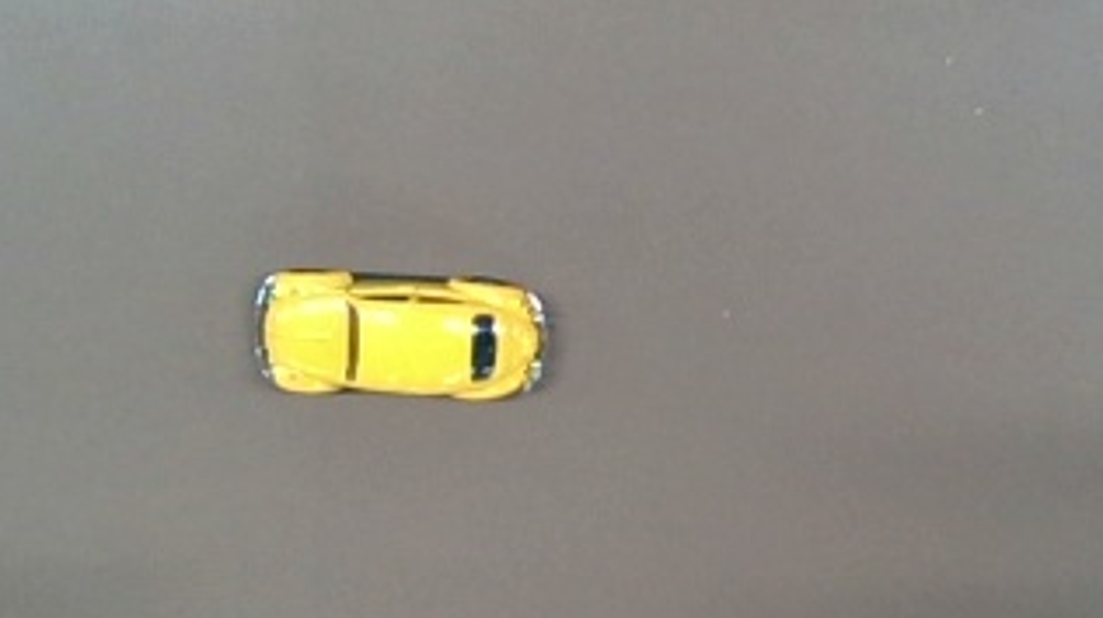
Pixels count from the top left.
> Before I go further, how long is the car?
approx. 0.113 m
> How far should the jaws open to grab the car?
approx. 0.045 m
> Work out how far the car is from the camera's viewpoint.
approx. 0.512 m
